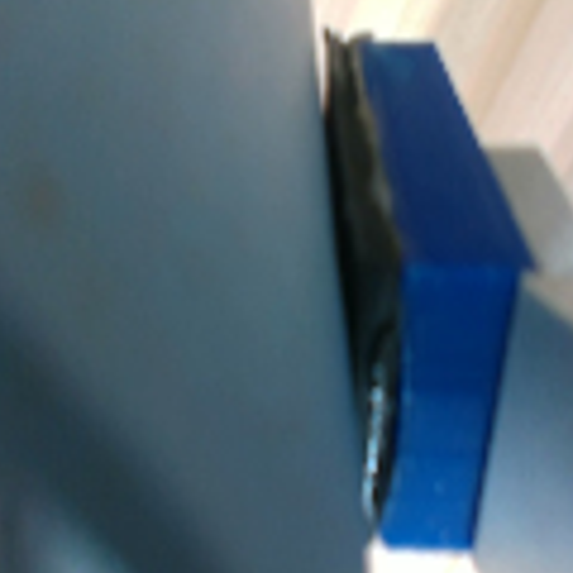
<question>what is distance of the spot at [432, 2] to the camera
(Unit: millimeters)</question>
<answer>~432 millimeters</answer>
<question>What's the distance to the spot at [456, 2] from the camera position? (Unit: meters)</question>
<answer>~0.434 meters</answer>
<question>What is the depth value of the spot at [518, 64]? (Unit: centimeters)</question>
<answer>~46.0 centimeters</answer>
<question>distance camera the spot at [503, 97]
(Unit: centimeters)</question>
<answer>~47.0 centimeters</answer>
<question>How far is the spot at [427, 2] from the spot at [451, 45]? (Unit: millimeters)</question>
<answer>~33 millimeters</answer>
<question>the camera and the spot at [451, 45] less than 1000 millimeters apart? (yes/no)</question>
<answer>Yes</answer>
